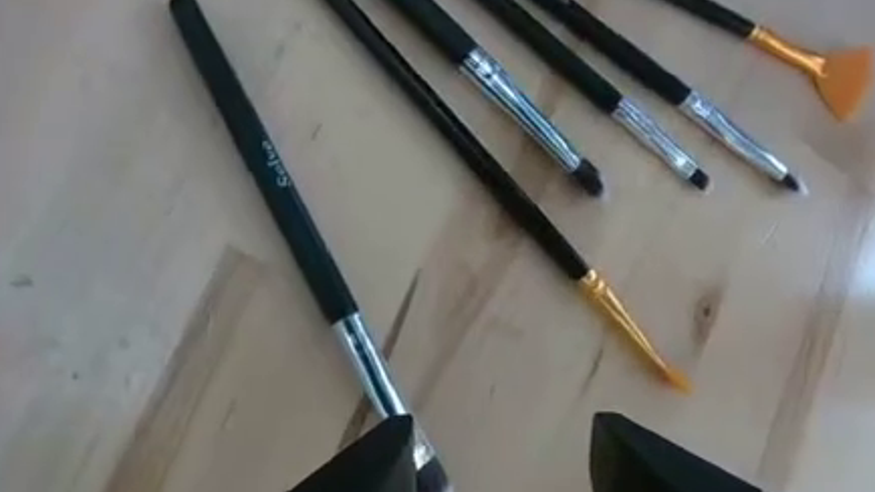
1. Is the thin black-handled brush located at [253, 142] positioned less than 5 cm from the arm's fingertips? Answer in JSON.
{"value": false}
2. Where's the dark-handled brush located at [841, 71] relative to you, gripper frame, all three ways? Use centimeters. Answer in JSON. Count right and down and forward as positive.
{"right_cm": 11.7, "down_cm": -6.2, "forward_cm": 13.5}
